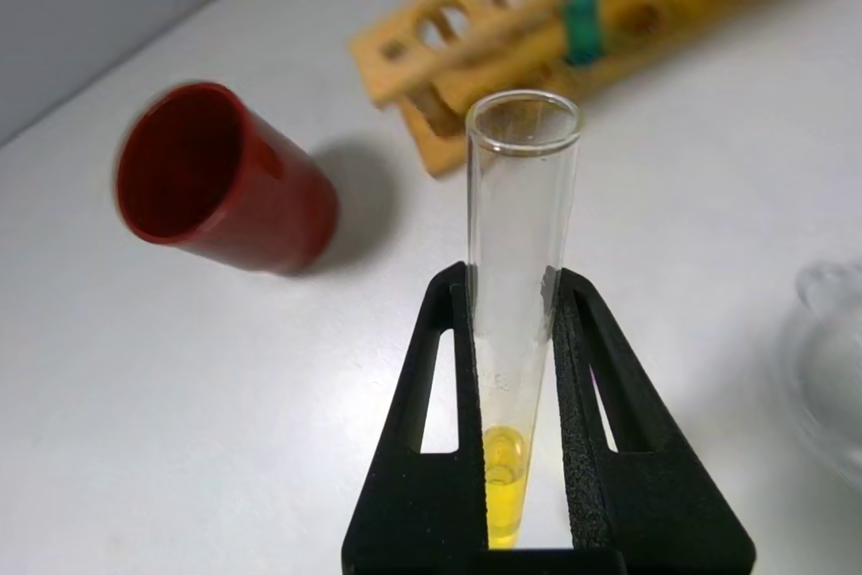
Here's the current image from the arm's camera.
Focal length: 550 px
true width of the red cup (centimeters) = 7.3
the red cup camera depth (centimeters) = 30.8
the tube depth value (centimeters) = 12.7
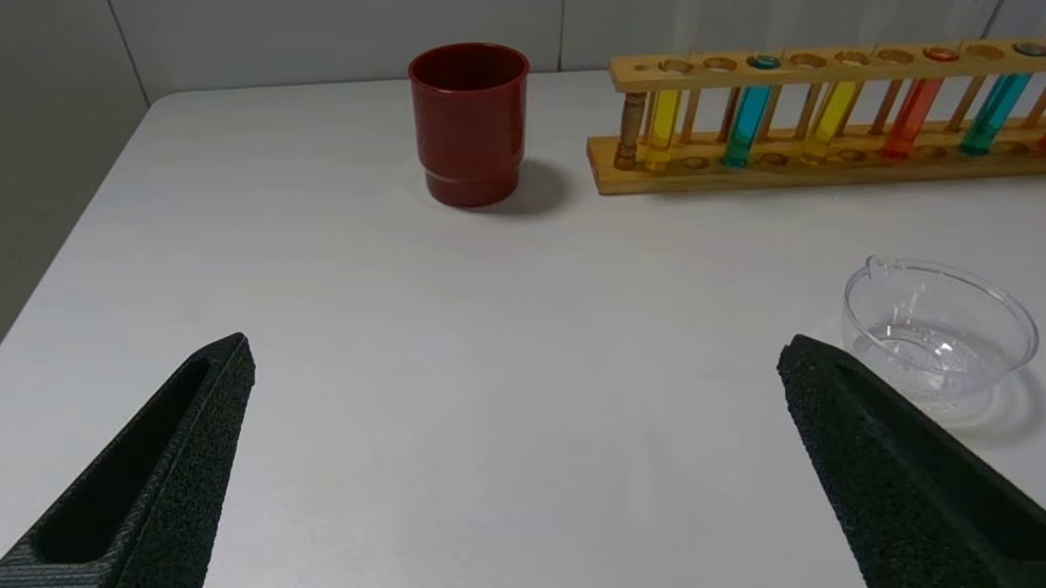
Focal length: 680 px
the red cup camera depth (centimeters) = 49.4
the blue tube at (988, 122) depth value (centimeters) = 48.4
